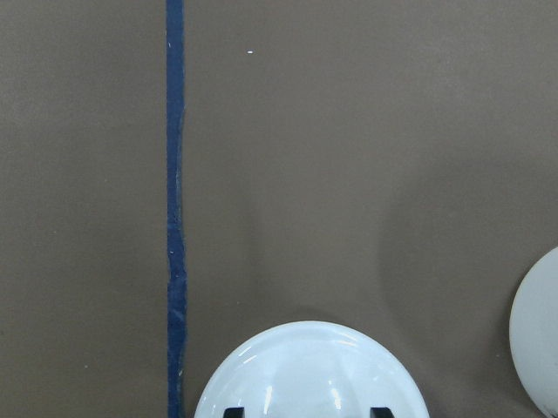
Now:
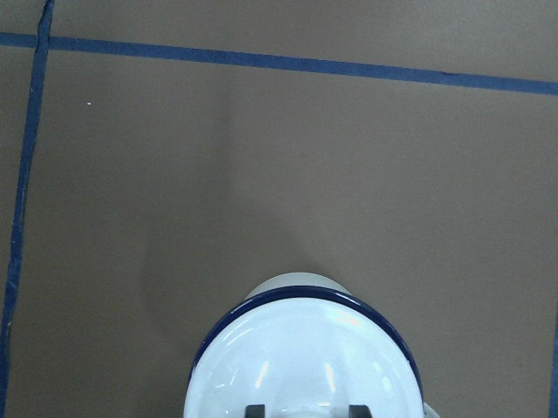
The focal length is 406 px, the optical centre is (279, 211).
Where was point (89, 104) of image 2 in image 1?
[250, 52]
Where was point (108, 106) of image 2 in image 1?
[277, 52]
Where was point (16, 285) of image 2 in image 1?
[182, 314]
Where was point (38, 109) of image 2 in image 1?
[183, 68]
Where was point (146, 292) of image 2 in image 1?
[373, 296]
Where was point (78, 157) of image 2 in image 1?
[246, 123]
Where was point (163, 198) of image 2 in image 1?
[373, 162]
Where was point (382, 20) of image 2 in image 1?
out of view
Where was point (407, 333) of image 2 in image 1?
out of view
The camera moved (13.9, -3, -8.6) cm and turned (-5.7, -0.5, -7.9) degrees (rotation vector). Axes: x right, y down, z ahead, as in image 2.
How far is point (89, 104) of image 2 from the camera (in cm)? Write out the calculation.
In image 1: (250, 52)
Lens distortion: small
With the camera's turn undone = (250, 52) rotated by (5.7, 0.5, 7.9) degrees = (278, 1)
Disparity in x = 278 - 89 = 189 px
Pixels from centre = 278 - 279 = -1 px
Depth = (focal length * move right - pixels from centre * move ahead) / disparity = (406 * 13.9 - (-1) * (-8.6)) / 189 = (5643.4 - 8.6) / 189 = 5634.8 / 189 = 29.8 cm
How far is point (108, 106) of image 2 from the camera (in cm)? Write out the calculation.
In image 1: (277, 52)
Lens distortion: small
With the camera's turn undone = (277, 52) rotated by (5.7, 0.5, 7.9) degrees = (306, 5)
Disparity in x = 306 - 108 = 198 px
Pixels from centre = 306 - 279 = 27 px
Depth = (focal length * move right - pixels from centre * move ahead) / disparity = (406 * 13.9 - 27 * (-8.6)) / 198 = (5643.4 - (-232.2)) / 198 = 5875.6 / 198 = 29.7 cm
